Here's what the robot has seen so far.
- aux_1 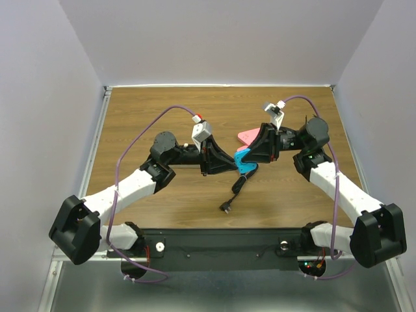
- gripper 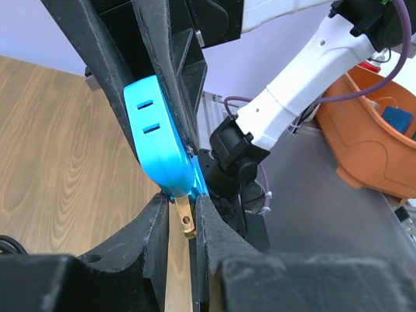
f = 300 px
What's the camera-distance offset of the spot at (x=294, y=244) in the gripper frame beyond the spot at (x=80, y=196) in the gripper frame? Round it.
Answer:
9 cm
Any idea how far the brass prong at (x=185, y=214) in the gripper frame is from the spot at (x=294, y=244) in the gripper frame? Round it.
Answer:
46 cm
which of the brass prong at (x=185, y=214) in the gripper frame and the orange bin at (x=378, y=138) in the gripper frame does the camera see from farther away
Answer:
The orange bin
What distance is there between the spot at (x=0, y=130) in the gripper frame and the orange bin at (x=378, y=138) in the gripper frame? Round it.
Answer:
74 cm
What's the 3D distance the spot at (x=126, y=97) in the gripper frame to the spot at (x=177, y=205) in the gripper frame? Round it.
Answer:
5 cm
